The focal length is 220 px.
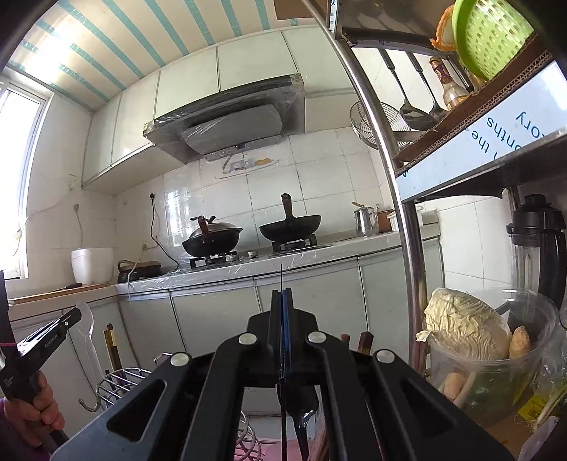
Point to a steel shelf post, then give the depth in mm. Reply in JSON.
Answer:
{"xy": [400, 198], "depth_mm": 302}

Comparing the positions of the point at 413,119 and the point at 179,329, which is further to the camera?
the point at 179,329

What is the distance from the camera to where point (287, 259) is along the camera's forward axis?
2.538 feet

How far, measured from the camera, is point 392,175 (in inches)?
12.30

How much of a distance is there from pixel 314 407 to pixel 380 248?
0.70 metres

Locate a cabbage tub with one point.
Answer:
[475,340]

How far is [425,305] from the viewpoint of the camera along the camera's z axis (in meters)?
0.29

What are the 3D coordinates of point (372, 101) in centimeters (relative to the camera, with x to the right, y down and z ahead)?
(16.3, -24.9, 30.8)

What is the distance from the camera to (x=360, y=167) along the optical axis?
130.1 cm

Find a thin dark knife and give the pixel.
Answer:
(281,277)

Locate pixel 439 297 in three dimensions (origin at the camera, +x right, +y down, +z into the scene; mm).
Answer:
(225, 80, 244)

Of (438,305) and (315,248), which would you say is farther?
(315,248)

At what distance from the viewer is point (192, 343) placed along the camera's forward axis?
819mm

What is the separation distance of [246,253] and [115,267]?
2.847ft

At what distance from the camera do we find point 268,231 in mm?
1029

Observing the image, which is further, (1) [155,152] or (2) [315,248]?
(1) [155,152]

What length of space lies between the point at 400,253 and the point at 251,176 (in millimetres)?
1019

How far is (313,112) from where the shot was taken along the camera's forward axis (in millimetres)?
1100

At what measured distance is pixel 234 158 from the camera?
1386 mm

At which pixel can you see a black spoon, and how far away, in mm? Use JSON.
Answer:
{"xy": [301, 418], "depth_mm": 134}

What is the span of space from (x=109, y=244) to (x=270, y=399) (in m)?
1.62
